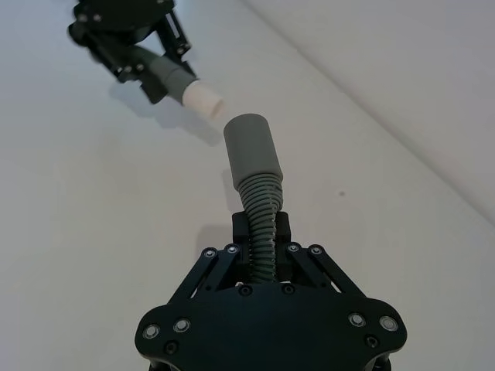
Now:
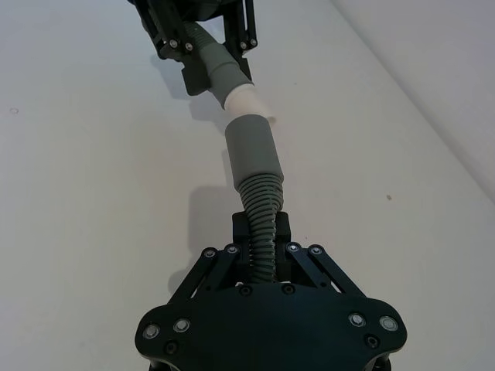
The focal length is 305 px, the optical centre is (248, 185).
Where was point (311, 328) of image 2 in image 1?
on the gripper
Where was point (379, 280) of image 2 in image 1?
hidden
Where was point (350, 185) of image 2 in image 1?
[300, 187]
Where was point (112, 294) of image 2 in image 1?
[68, 325]
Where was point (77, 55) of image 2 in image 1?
[23, 105]
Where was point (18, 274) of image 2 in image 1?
out of view
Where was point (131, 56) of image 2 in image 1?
[76, 99]
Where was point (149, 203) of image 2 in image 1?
[102, 232]
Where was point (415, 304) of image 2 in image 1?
[374, 289]
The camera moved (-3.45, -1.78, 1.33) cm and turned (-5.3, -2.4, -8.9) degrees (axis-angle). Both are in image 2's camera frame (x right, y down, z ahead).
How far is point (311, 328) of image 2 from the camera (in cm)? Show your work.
Match in image 1: it moves with the camera, so can't triangulate
Depth by eye ≈ 10.4 cm
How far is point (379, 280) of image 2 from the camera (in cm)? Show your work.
Match in image 1: hidden, so can't triangulate
Depth by eye ≈ 26.2 cm
